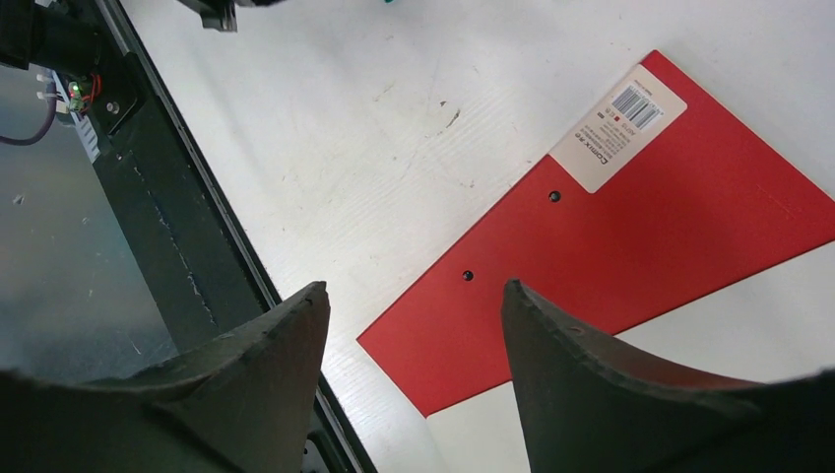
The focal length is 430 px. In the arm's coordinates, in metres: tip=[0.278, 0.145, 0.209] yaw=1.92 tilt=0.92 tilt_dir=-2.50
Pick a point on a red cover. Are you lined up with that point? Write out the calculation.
Red cover: at (708, 211)
Spot straight below the gripper: (505, 261)
Offset right in the picture: about 0.130 m
Offset up in the picture: about 0.033 m
Picture right, in the arm's axes = (cos(yaw), sin(yaw)) = (cos(1.92), sin(1.92)) = (-0.342, 0.940)
Picture up, in the arm's axes = (-sin(yaw), cos(yaw)) = (-0.940, -0.342)
Move = offset right * picture right + offset up * picture up = 0.130 * (-0.342, 0.940) + 0.033 * (-0.940, -0.342) = (-0.075, 0.111) m
Goal = tip + move = (0.278, 0.145) + (-0.075, 0.111) = (0.203, 0.256) m
Length of the move = sqrt((-0.075)^2 + 0.111^2) = 0.134 m
Lined up (within 0.02 m)? 0.134 >= 0.02, so no
